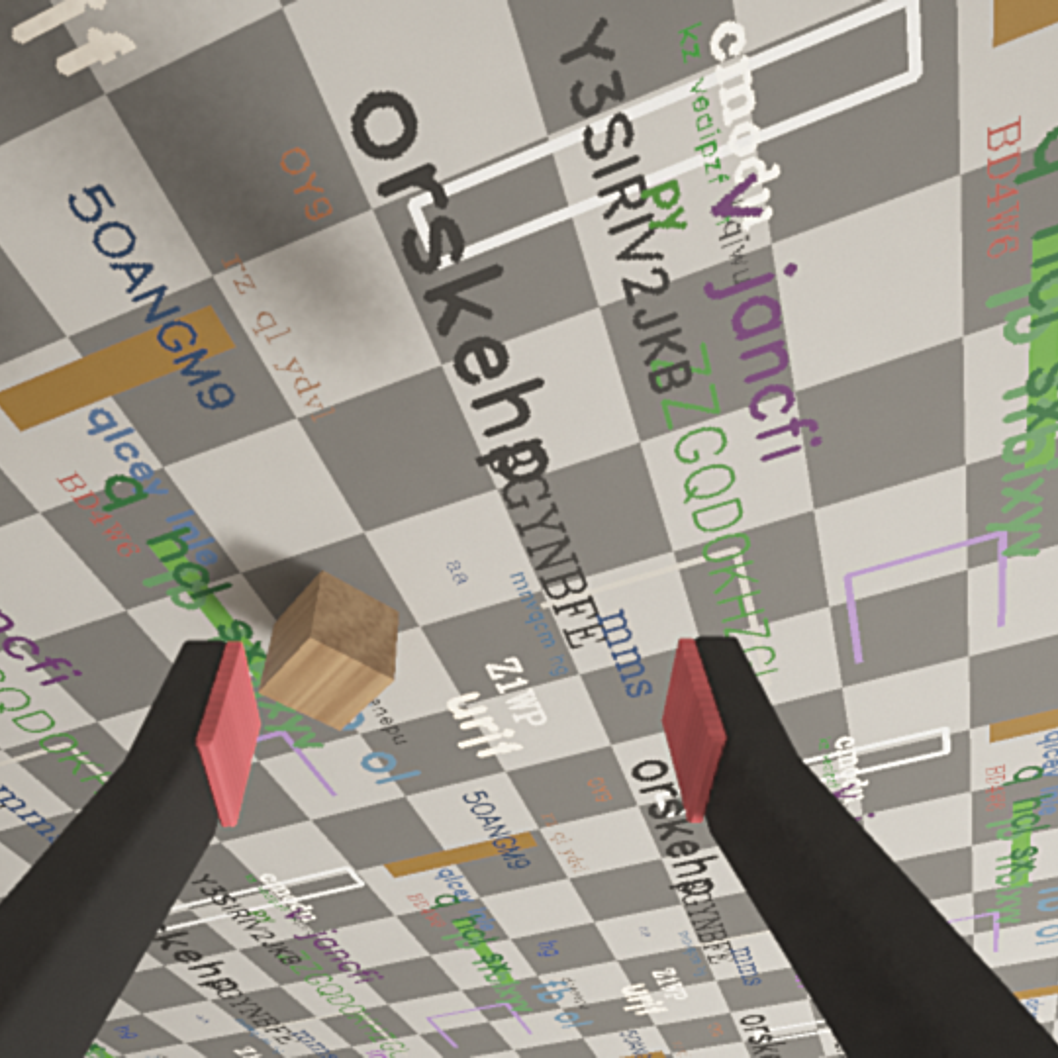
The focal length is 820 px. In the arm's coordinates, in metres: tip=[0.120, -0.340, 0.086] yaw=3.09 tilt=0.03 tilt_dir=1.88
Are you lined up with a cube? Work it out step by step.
Cube: at (332, 651)
Going straight down, the gripper lands at: (455, 459)
Offset right in the image ≈ -0.027 m
Offset up in the image ≈ -0.034 m
Image right, in the arm's axes = (cos(yaw), sin(yaw)) = (cos(3.09), sin(3.09)) = (-0.999, 0.052)
Image up, in the arm's axes = (-sin(yaw), cos(yaw)) = (-0.052, -0.999)
Move = offset right × image right + offset up × image up = -0.027 × (-0.999, 0.052) + (-0.034) × (-0.052, -0.999) = (0.029, 0.033) m
Target = tip + move = (0.120, -0.340) + (0.029, 0.033) = (0.149, -0.307) m
Length of the move = √(0.029² + 0.033²) = 0.044 m
Lined up (within 0.02 m)? 0.044 ≥ 0.02, so no
